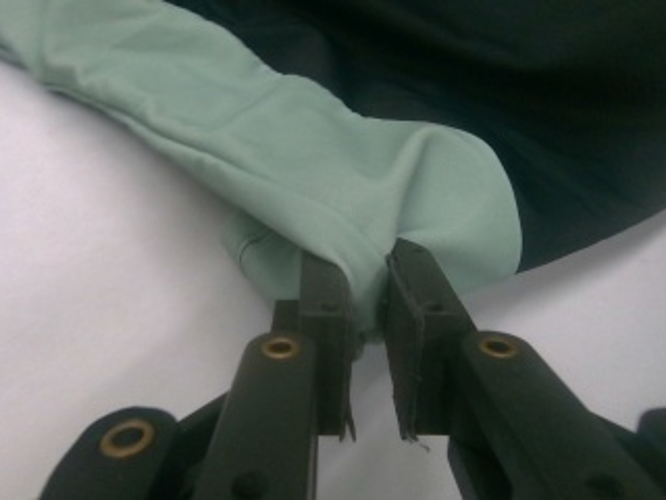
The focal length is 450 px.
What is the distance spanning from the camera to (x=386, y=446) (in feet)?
0.382

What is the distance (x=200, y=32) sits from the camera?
0.584ft

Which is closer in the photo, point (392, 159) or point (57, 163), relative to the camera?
point (392, 159)

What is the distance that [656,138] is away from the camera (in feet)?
0.577

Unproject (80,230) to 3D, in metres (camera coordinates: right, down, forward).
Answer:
(-0.084, -0.007, 0.147)

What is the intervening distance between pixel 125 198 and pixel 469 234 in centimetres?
11.5

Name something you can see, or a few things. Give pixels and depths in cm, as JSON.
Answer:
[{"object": "mint hem", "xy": [417, 198], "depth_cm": 12.1}]

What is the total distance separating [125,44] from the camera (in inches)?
6.89

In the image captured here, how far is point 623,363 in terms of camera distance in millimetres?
135

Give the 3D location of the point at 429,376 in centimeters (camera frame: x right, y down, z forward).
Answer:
(1.6, 2.2, 7.8)

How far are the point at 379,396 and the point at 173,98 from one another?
0.122 m

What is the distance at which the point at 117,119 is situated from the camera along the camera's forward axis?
162mm

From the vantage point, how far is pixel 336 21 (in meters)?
0.201

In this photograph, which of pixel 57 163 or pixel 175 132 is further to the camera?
pixel 57 163

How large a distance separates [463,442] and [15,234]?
14.8cm

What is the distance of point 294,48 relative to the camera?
0.636ft

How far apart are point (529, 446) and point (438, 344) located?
26 mm
